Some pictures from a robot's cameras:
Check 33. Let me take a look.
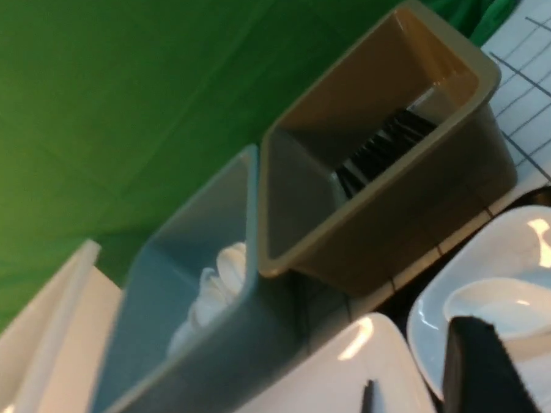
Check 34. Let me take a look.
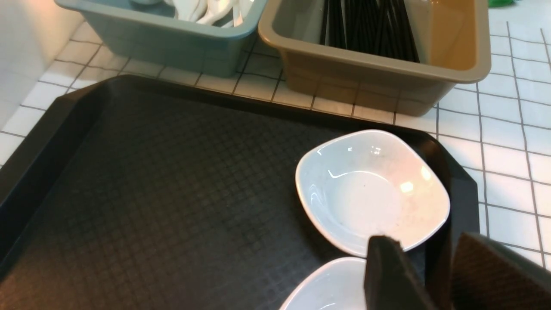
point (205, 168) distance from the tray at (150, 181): 0.056 meters.
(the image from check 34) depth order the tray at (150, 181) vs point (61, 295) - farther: The tray at (150, 181).
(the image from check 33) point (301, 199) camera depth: 0.564 meters.
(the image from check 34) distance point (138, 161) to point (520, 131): 0.431 meters.
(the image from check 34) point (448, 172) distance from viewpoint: 0.388 meters.
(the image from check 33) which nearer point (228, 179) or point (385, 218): Point (385, 218).
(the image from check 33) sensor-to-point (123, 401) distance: 0.499 meters.
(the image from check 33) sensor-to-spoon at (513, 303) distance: 0.332 meters.
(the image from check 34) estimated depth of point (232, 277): 0.344 meters.
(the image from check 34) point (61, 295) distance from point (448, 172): 0.370 meters.
